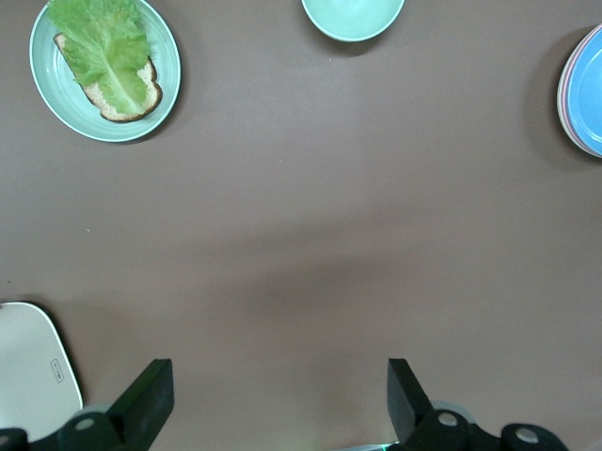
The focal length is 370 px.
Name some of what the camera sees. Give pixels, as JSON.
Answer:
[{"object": "blue plate", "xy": [591, 95]}]

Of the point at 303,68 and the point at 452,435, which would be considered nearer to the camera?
the point at 452,435

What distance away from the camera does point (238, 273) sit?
0.579m

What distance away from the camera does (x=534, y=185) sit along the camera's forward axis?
55.5 centimetres

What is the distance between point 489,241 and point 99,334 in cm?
65.2

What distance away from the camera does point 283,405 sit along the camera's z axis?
24.97 inches

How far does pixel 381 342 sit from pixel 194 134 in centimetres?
44.4

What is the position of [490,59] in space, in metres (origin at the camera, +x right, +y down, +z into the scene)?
(0.265, -0.242, 0.514)

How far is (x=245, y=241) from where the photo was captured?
567 millimetres

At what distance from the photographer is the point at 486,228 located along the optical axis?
1.865 feet

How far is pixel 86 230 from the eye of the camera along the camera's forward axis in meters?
0.561

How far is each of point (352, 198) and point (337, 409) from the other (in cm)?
37.2

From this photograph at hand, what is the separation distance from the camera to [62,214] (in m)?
0.555

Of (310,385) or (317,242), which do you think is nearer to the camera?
(317,242)

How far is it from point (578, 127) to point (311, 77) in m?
0.381

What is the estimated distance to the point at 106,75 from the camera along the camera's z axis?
48.3 cm

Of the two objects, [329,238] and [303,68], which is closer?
[303,68]

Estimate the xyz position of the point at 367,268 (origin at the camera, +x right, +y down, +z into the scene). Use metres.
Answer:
(0.101, 0.062, 0.579)
